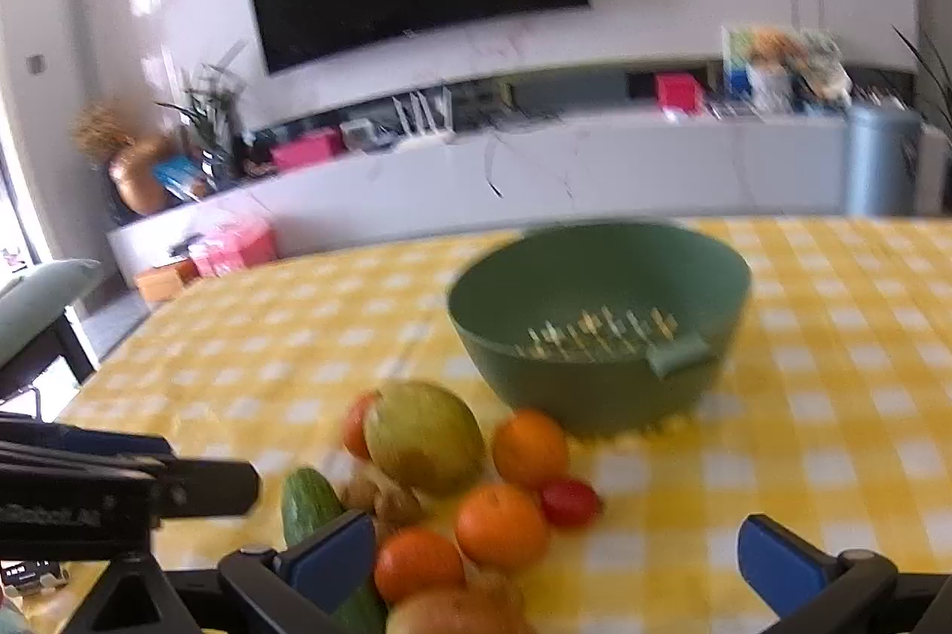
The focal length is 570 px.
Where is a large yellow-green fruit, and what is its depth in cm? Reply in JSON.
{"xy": [422, 435], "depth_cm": 30.1}
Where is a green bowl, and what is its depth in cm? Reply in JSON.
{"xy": [652, 272], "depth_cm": 44.1}
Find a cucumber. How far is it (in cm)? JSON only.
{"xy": [309, 500], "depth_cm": 29.0}
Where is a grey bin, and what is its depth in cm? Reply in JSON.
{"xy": [883, 136], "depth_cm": 130.3}
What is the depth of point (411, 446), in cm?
29.9
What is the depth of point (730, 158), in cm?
163.9
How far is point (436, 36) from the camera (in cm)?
168.7
